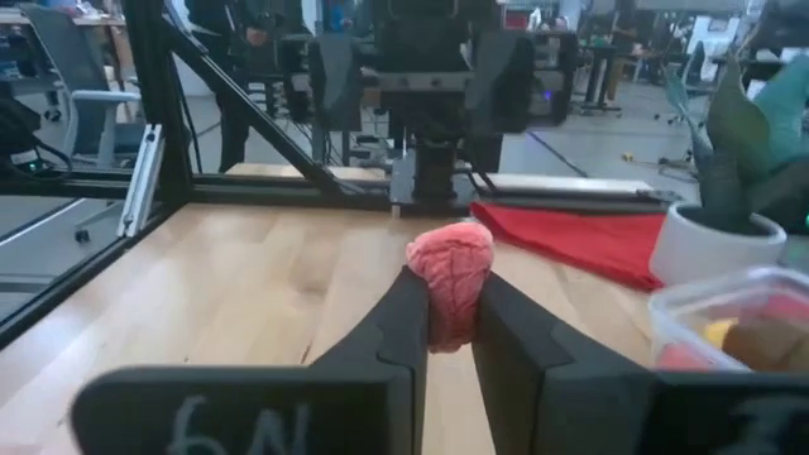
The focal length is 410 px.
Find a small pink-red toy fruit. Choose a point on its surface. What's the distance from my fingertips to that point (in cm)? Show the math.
Where the fingertips would meet: at (442, 292), depth: about 10.9 cm
Small pink-red toy fruit: at (450, 281), depth: about 9.5 cm
Forward = object depth - fingertip depth = 9.5 - 10.9 = -1.4 cm
Right of the fingertips: about 0.0 cm
Down from the fingertips: about -0.5 cm
Distance = sqrt(forward^2 + right^2 + down^2) = sqrt((-1.4)^2 + 0.0^2 + (-0.5)^2) = 1.5 cm
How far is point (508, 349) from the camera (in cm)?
7.3
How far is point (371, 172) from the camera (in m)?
0.709
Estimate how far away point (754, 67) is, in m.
3.169
